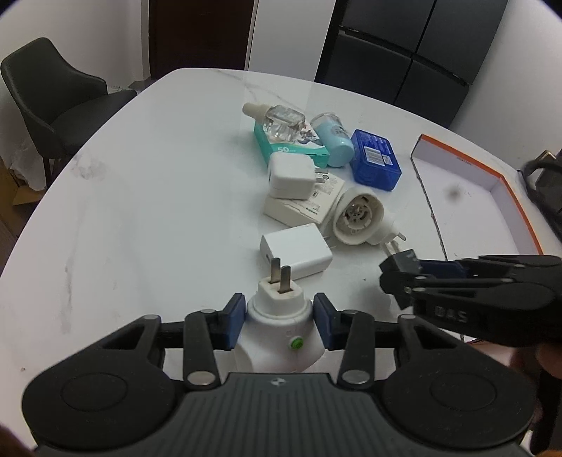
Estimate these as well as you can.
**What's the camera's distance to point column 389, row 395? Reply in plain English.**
Relative to the camera, point column 389, row 395 sits at a depth of 5.1 centimeters.

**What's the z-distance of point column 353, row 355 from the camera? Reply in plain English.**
Measured from the camera, point column 353, row 355 is 7.1 centimeters away.

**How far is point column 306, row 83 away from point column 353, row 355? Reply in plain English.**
The distance separating point column 306, row 83 and point column 353, row 355 is roughly 58.8 centimeters.

